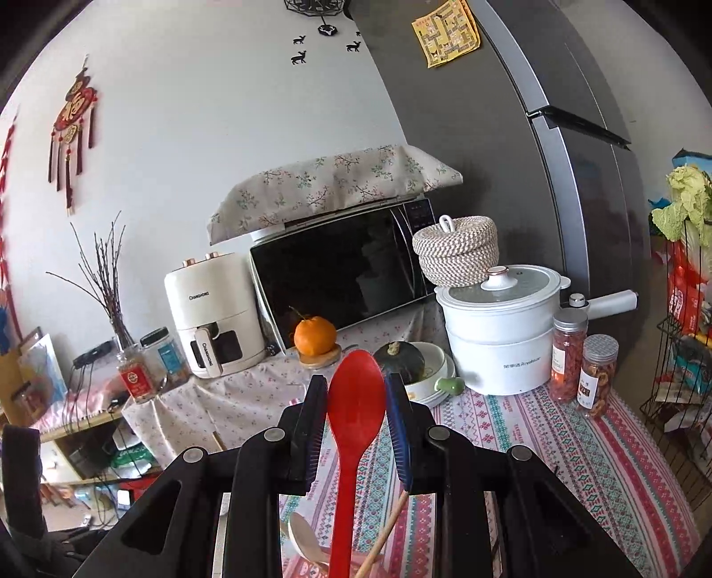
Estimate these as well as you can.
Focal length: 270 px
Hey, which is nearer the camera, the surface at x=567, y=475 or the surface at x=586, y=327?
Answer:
the surface at x=567, y=475
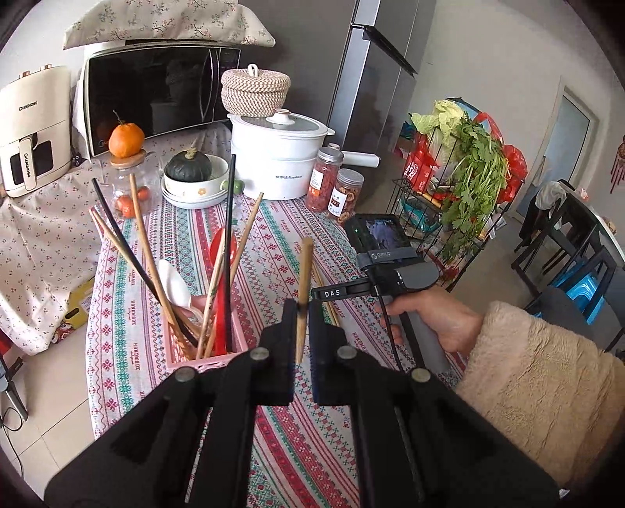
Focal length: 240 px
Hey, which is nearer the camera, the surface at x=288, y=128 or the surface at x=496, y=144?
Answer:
the surface at x=496, y=144
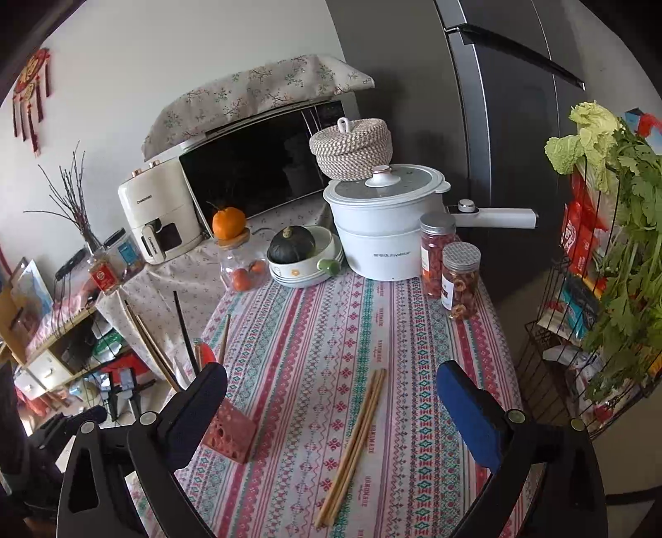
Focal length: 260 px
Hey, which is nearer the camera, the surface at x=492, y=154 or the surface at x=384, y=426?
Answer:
the surface at x=384, y=426
